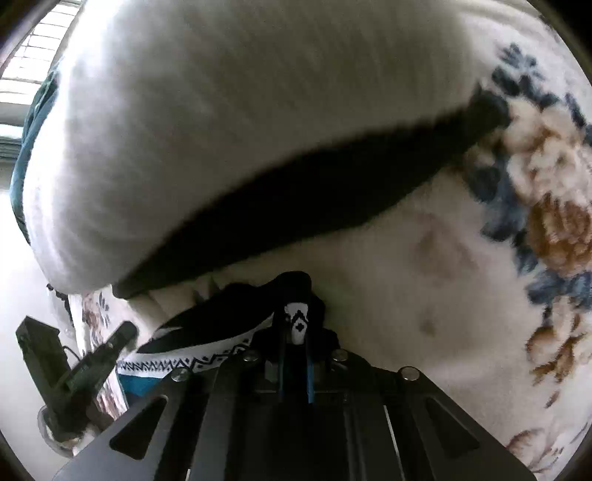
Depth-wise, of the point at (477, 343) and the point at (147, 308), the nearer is the point at (477, 343).
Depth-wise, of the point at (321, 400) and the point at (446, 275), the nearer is the point at (321, 400).
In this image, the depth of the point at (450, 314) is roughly 80 mm.
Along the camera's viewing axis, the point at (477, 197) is 76 mm out.
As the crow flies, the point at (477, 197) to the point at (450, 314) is 54 mm.
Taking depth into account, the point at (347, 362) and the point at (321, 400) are 21 mm apart.
